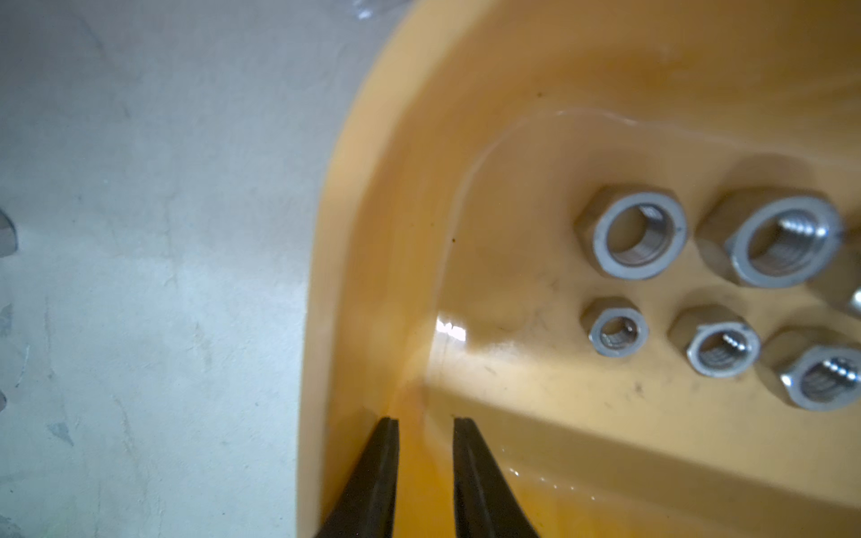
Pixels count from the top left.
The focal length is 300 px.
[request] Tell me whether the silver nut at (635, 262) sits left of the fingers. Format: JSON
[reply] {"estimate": false}
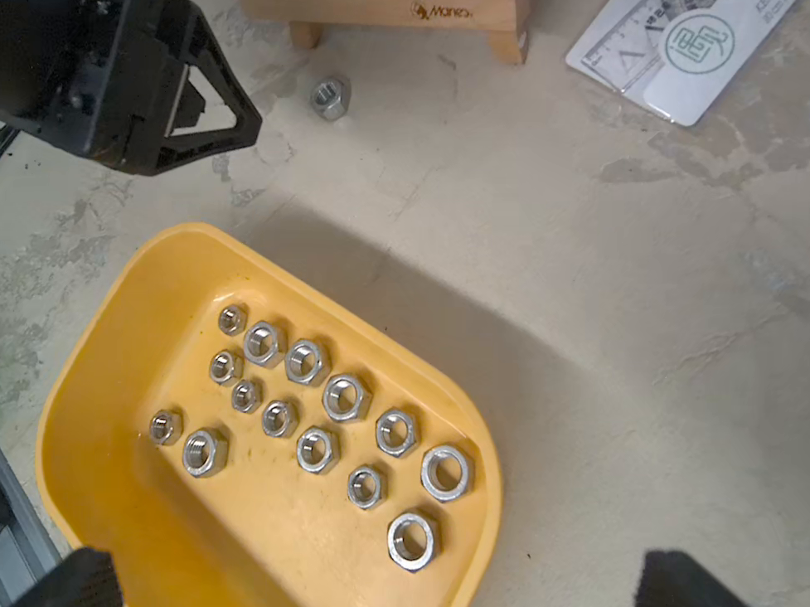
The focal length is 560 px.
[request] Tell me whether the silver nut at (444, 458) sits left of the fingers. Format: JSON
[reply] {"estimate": false}
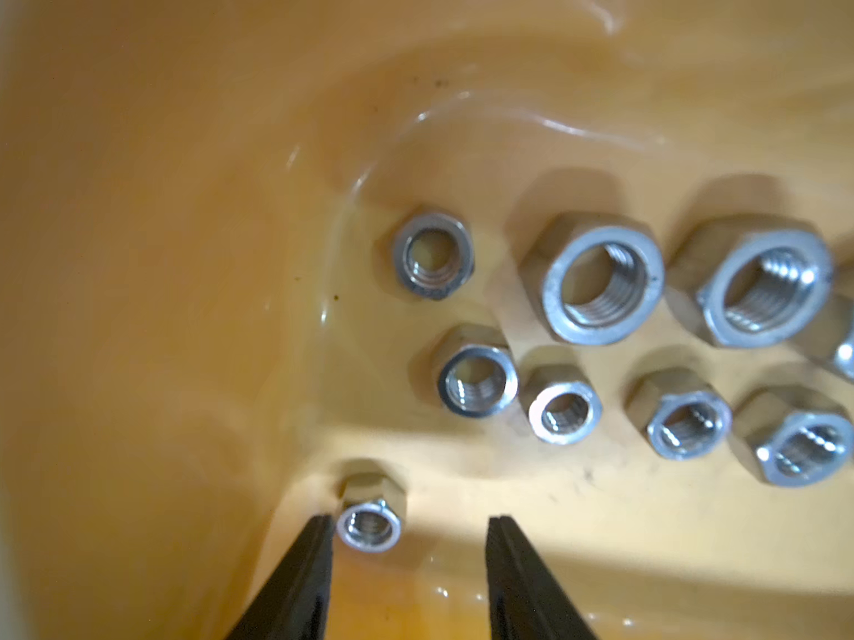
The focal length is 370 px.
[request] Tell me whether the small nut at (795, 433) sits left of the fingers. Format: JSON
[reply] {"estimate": false}
